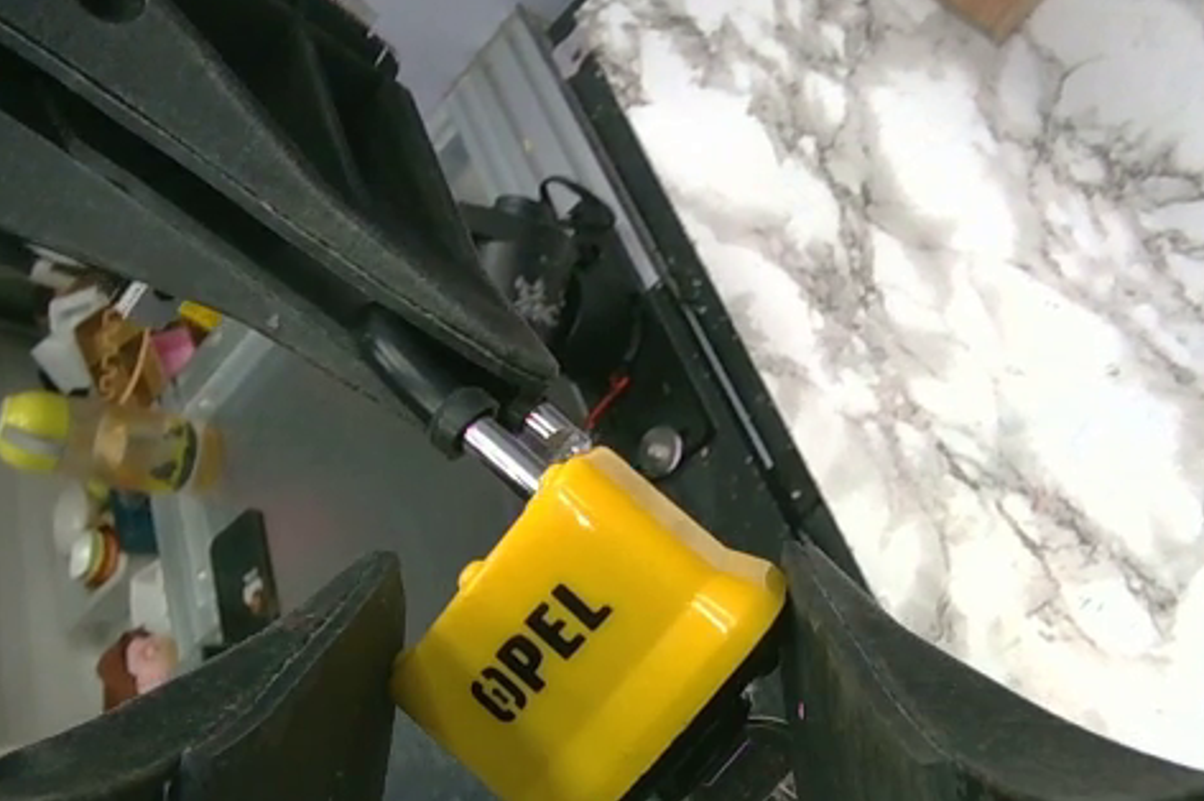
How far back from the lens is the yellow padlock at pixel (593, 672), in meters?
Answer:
approximately 0.125 m
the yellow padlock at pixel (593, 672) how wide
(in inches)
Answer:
approximately 1.7 in
